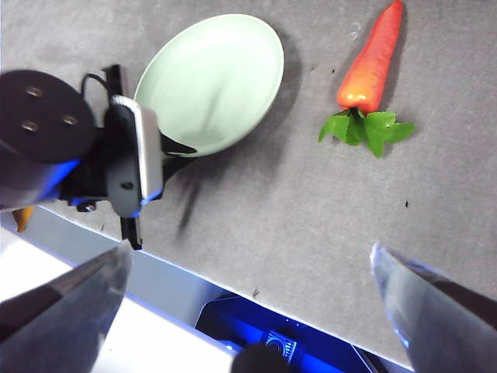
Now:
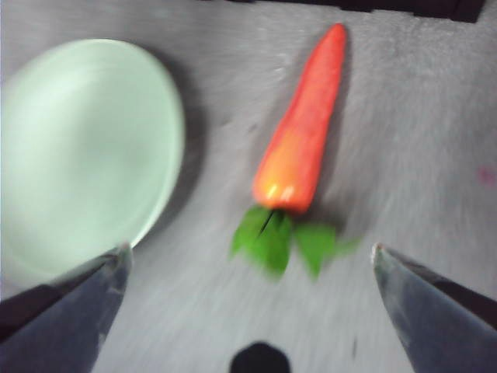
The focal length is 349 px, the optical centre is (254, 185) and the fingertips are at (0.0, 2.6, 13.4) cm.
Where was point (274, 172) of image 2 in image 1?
[352, 86]
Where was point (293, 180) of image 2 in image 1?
[365, 90]
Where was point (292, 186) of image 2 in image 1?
[364, 94]
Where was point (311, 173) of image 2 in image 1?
[377, 87]
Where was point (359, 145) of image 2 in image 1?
[413, 77]
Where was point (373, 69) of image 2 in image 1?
[422, 28]
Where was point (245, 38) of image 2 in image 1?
[329, 14]
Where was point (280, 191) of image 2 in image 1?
[356, 97]
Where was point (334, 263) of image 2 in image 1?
[392, 154]
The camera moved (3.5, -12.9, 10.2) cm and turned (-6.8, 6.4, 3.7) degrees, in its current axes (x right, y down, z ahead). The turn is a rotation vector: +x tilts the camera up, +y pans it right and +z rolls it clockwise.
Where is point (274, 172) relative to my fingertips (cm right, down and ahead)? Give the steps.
Same point in image 1: (352, 86)
Lens distortion: small
Without the rotation = (352, 86) rotated by (6.8, -6.4, -3.7) degrees = (306, 37)
Disparity in y = 37 - 172 = -135 px
Pixels from centre = 37 - 185 = -148 px
Depth = (focal length * move down - pixels from centre * move ahead) / disparity = (349 * (-12.9) - (-148) * 10.2) / (-135) = (-4502.1 - (-1509.6)) / (-135) = -2992.5 / (-135) = 22.2 cm
Right of the camera = (x - centre x) * depth / focal length = (274 - 254) * 22.2 / 349 = 1.3 cm
Down from the camera = (y - centre y) * depth / focal length = (172 - 185) * 22.2 / 349 = -0.8 cm
From the fingertips = (right, down, depth) - fingertips = (1.3, -0.8, 22.2) - (0.0, 2.6, 13.4) = (1.3, -3.4, 8.8) cm
Between the fingers? no
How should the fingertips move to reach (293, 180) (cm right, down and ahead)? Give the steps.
Same point in image 1: (365, 90)
Lens distortion: small
Without the rotation = (365, 90) rotated by (6.8, -6.4, -3.7) degrees = (319, 41)
Disparity in y = 41 - 180 = -139 px
Pixels from centre = 41 - 185 = -144 px
Depth = (focal length * move down - pixels from centre * move ahead) / disparity = (349 * (-12.9) - (-144) * 10.2) / (-139) = (-4502.1 - (-1468.8)) / (-139) = -3033.3 / (-139) = 21.8 cm
Right of the camera = (x - centre x) * depth / focal length = (293 - 254) * 21.8 / 349 = 2.4 cm
Down from the camera = (y - centre y) * depth / focal length = (180 - 185) * 21.8 / 349 = -0.3 cm
From the fingertips = (right, down, depth) - fingertips = (2.4, -0.3, 21.8) - (0.0, 2.6, 13.4) = (2.4, -2.9, 8.4) cm
Between the fingers? no
